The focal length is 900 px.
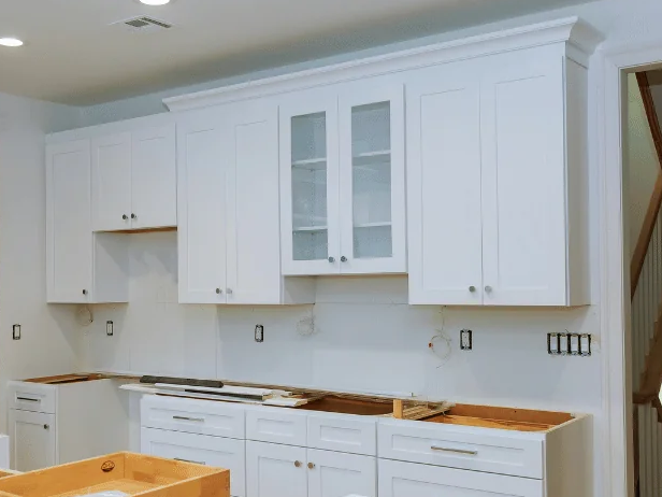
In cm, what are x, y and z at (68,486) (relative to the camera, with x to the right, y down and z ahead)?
(-63, 57, 212)

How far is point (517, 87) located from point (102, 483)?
2.31 meters

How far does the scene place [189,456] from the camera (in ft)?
14.5

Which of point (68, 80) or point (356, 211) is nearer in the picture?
point (356, 211)

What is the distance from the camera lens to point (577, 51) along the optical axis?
12.1 feet

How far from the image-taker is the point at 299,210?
428cm

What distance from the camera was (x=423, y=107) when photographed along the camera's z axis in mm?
3875

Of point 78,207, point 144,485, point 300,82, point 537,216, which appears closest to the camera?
point 144,485

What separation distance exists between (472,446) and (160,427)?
5.81 feet

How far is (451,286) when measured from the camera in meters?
3.78

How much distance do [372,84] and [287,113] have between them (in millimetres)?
484

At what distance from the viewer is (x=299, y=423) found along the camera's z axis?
401cm

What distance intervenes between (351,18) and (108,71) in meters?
1.52

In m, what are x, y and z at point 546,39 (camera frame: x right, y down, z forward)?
(0.84, -0.81, 3.58)

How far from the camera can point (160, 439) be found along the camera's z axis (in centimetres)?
454

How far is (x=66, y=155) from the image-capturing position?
5.32m

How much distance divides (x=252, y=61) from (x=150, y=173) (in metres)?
0.83

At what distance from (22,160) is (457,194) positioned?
2860mm

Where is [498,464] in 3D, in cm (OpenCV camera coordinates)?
(63, 82, 344)

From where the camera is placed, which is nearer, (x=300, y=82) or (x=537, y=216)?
(x=537, y=216)

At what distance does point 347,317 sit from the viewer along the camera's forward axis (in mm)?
4512

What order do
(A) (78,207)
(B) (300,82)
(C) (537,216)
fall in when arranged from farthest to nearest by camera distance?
(A) (78,207) → (B) (300,82) → (C) (537,216)
